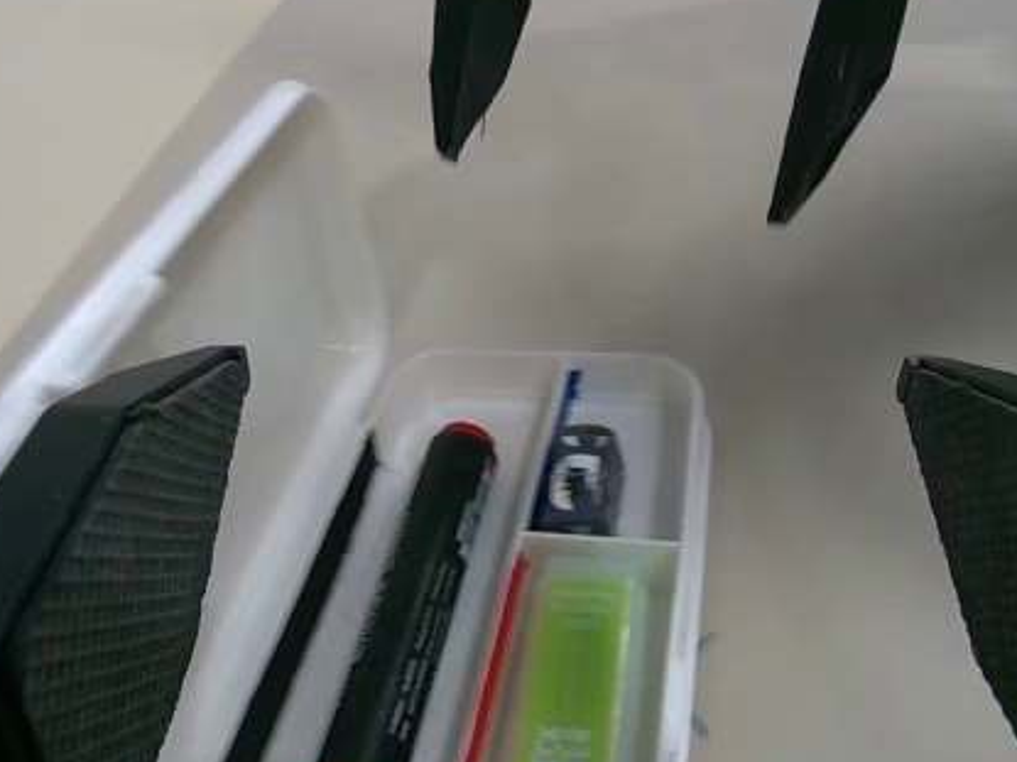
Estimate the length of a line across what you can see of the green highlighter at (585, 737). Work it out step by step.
Real span ≈ 2.5 cm
Endpoints: (511, 727), (635, 745)
Span in pixels = √((635 - 511)² + (745 - 727)²) = 125 px
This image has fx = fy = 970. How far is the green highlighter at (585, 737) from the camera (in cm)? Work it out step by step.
Depth = focal length × real span / span in pixels = 970 × 2.5 / 125 = 19.4 cm
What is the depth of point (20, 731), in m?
0.06
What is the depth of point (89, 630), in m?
0.07
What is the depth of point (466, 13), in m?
0.22
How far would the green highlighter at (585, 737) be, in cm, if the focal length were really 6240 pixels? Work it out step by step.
Depth = focal length × real span / span in pixels = 6240 × 2.5 / 125 = 124.8 cm
